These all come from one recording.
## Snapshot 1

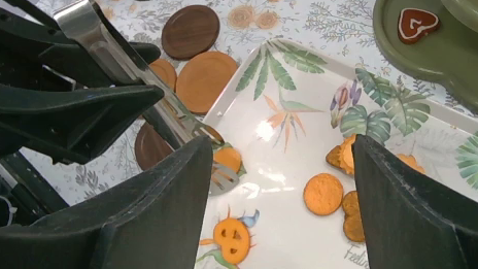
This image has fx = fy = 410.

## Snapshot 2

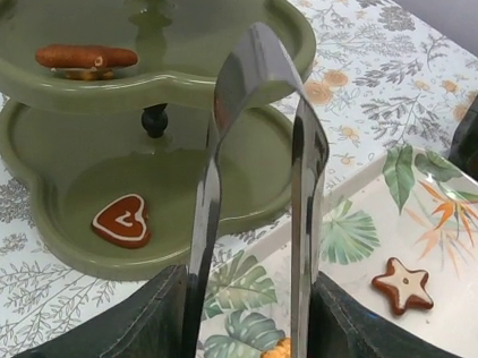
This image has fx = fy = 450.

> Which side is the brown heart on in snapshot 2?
left
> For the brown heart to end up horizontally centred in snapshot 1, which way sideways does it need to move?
left
